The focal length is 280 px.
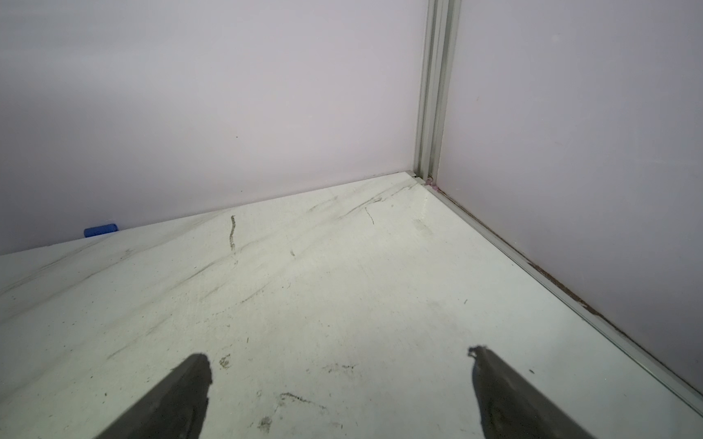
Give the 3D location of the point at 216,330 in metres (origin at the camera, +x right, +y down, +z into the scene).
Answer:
(-0.115, 0.088, 0.231)

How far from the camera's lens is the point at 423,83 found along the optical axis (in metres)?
0.427

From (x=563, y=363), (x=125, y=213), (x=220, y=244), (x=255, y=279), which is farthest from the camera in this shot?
(x=125, y=213)

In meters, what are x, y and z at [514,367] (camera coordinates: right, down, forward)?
(0.116, 0.099, 0.209)

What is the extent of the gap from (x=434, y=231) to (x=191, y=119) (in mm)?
335

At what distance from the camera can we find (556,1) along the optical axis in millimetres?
263

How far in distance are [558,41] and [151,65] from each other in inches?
17.07

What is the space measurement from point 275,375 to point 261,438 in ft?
0.119

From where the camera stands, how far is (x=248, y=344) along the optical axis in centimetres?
22.1

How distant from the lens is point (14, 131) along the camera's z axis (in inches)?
11.26

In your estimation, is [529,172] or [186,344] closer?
[186,344]

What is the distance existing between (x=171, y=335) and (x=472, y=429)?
0.761ft

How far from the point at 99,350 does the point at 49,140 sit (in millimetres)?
254

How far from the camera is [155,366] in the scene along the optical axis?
0.207 metres

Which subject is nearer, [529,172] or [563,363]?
[563,363]

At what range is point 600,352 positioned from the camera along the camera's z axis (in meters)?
0.218

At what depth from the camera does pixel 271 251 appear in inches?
12.15

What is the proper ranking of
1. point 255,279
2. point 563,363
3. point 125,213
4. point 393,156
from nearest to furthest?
point 563,363, point 255,279, point 125,213, point 393,156

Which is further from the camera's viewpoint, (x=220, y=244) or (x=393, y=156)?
(x=393, y=156)

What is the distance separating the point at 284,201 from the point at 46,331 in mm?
263

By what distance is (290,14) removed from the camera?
325 mm

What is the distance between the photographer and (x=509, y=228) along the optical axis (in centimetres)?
37.4

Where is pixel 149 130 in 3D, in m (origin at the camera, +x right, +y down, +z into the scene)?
(-0.258, -0.106, 0.333)
